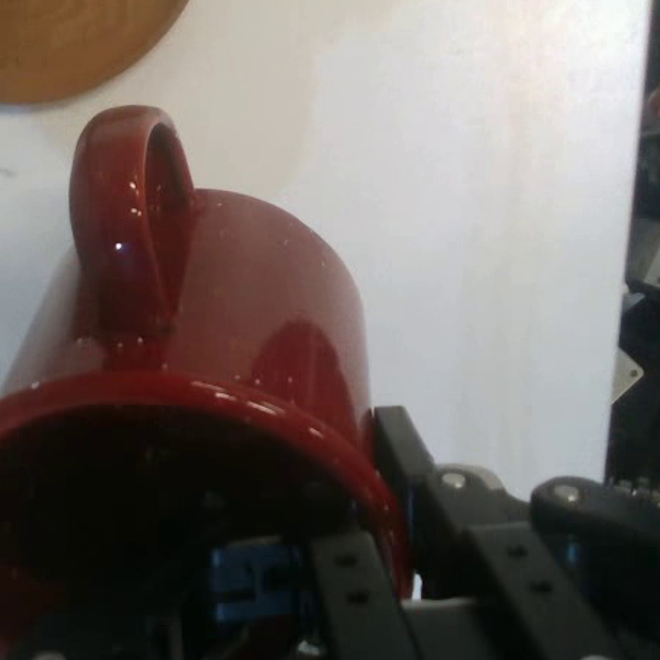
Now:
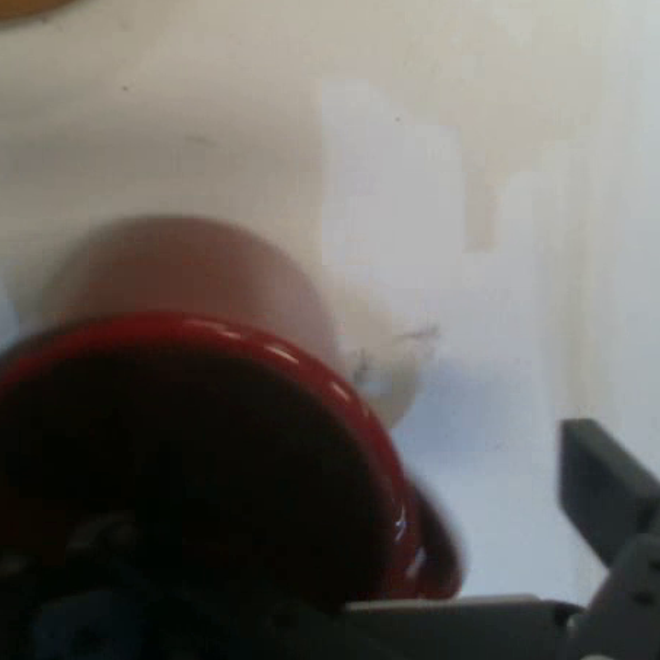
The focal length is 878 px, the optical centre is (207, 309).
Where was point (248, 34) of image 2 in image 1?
[205, 120]
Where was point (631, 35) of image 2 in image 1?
[469, 130]
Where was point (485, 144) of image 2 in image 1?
[370, 202]
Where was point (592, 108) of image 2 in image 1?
[444, 180]
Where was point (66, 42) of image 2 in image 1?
[79, 121]
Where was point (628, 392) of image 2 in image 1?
[480, 390]
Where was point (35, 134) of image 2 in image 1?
[54, 183]
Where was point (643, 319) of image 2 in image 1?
[488, 334]
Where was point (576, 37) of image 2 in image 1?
[431, 130]
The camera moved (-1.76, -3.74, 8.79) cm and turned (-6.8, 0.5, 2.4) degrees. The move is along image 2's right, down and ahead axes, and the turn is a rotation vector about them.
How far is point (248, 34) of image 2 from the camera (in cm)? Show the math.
Match in image 1: (205, 120)
Lens distortion: small
Without the rotation = (205, 120) rotated by (6.8, -0.5, -2.4) degrees = (187, 8)
Disparity in x = 187 − 248 = -61 px
Pixels from centre = 187 − 207 = -20 px
Depth = (focal length × move right − pixels from centre × move ahead) ÷ disparity = (878 × (-1.76) − (-20) × 8.79) ÷ (-61) = (-1545.28 − (-175.8)) ÷ (-61) = -1369.48 ÷ (-61) = 22.5 cm
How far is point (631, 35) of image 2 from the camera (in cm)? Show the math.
Match in image 1: (469, 130)
Lens distortion: small
Without the rotation = (469, 130) rotated by (6.8, -0.5, -2.4) degrees = (459, 8)
Disparity in x = 459 − 631 = -172 px
Pixels from centre = 459 − 207 = 252 px
Depth = (focal length × move right − pixels from centre × move ahead) ÷ disparity = (878 × (-1.76) − 252 × 8.79) ÷ (-172) = (-1545.28 − 2215.08) ÷ (-172) = -3760.36 ÷ (-172) = 21.9 cm
